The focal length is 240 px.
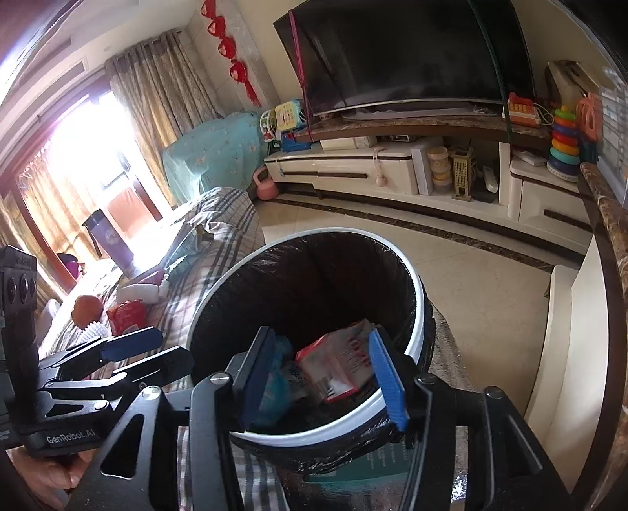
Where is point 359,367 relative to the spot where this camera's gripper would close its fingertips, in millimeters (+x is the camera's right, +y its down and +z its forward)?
(39, 59, 95)

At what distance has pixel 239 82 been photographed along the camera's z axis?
145.0 cm

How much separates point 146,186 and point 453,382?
9.265ft

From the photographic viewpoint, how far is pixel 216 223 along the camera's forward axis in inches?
17.40

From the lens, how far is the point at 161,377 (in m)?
0.103

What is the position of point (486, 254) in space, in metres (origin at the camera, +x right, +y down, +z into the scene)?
(0.615, -0.056, 0.735)

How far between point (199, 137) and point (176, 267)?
6.371ft

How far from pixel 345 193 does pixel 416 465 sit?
135.5 centimetres

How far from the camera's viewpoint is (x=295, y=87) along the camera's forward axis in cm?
136.6

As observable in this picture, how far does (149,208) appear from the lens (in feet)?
6.972

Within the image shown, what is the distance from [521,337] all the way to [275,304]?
0.675 meters

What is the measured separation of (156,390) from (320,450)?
9.7 cm

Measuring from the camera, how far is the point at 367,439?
0.378 feet

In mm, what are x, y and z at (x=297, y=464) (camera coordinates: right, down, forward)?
(-15, 136, 128)

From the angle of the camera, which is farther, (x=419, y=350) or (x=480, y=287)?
(x=480, y=287)

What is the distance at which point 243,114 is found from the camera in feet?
5.417

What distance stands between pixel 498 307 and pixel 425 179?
0.586 m

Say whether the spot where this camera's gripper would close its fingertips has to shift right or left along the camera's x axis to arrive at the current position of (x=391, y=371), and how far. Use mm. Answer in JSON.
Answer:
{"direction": "right", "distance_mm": 27}

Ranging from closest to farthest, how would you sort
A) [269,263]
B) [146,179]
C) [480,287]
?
[269,263] → [480,287] → [146,179]

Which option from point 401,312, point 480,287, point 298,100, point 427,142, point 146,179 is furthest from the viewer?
point 146,179

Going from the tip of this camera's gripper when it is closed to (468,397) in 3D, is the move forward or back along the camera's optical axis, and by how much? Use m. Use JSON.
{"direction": "back", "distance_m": 0.063}

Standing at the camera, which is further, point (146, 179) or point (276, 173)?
point (146, 179)

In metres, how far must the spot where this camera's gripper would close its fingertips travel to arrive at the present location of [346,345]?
0.126

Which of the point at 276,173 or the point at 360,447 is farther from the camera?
the point at 276,173

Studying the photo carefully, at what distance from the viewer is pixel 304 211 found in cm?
143.3

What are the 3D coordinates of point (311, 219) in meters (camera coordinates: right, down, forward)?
(-0.039, -0.284, 1.340)

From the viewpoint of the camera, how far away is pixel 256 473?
0.433ft
